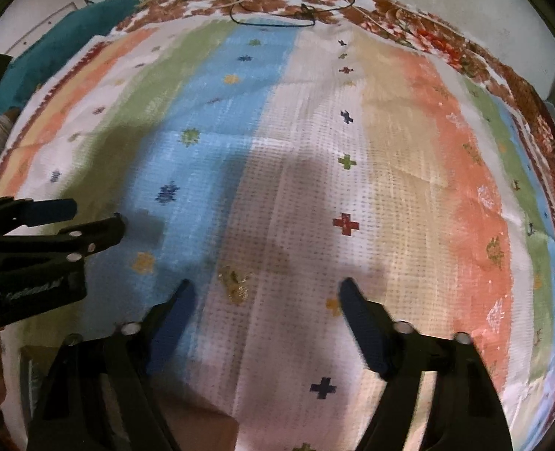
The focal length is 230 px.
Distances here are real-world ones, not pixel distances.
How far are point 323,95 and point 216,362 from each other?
0.843ft

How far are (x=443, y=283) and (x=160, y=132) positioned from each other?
290 millimetres

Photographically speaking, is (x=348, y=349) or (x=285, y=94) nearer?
(x=348, y=349)

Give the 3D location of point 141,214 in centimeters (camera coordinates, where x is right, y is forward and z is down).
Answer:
(-10.8, 16.0, -0.9)

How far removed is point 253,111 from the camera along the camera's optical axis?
7.85 inches

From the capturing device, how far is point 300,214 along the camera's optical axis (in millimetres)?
161

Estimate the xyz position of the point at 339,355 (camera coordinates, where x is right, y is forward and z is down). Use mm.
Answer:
(40, 124, 82)

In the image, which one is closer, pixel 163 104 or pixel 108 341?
pixel 108 341

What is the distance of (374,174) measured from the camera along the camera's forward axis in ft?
0.580

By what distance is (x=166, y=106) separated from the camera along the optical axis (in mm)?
210

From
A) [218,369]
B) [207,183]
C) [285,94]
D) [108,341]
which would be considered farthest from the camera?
[285,94]

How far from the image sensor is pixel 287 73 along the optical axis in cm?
23.7

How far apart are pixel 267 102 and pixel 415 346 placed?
0.227 m

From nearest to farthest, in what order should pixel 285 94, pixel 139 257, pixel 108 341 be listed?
pixel 108 341, pixel 139 257, pixel 285 94

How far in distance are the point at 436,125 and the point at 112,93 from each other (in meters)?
0.452

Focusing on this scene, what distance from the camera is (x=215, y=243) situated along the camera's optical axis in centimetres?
15.2

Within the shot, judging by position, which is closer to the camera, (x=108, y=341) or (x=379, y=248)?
(x=108, y=341)

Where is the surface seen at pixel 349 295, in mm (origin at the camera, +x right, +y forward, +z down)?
(36, 105, 34)

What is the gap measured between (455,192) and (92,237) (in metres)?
0.299

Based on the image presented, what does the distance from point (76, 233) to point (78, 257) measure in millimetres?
25

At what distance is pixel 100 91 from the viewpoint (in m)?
0.233

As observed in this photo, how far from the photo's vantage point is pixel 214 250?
0.493 feet

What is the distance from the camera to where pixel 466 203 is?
174 mm
